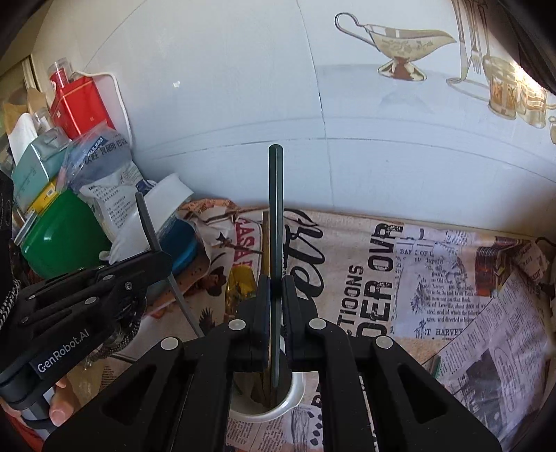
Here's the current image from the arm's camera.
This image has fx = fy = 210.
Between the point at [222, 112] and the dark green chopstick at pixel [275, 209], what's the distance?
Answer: Just about 22.9 centimetres.
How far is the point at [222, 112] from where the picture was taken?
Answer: About 26.5 centimetres.
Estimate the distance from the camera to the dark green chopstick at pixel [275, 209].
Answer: About 11.0 centimetres.
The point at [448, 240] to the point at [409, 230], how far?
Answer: Somewhere around 6.9 centimetres.
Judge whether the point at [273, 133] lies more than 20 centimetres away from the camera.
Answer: yes
